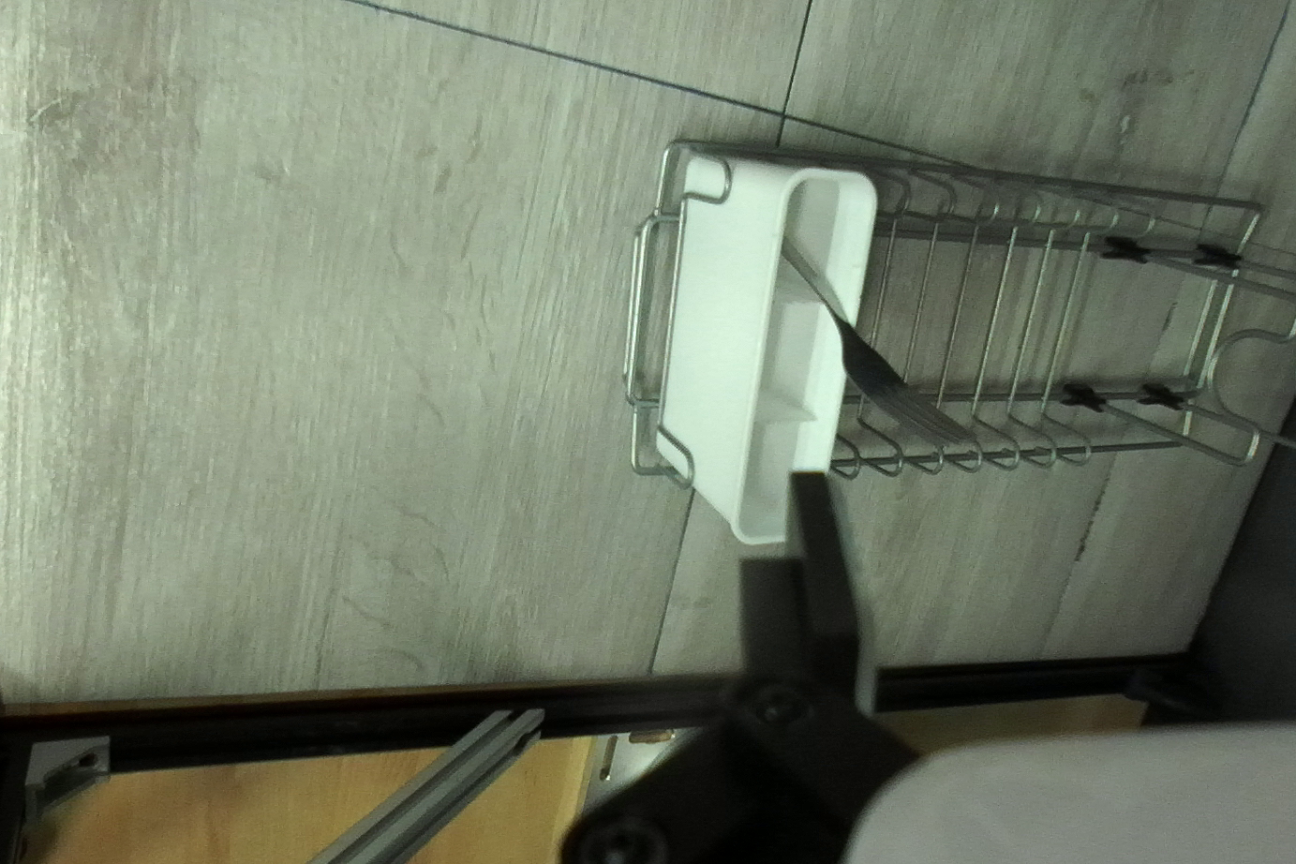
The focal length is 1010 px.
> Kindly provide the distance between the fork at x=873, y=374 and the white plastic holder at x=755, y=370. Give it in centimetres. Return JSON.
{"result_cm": 4.7}
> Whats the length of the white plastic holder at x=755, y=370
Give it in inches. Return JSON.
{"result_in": 6.0}
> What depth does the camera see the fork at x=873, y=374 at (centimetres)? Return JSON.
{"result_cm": 40.2}
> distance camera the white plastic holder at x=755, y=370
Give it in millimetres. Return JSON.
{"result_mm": 399}
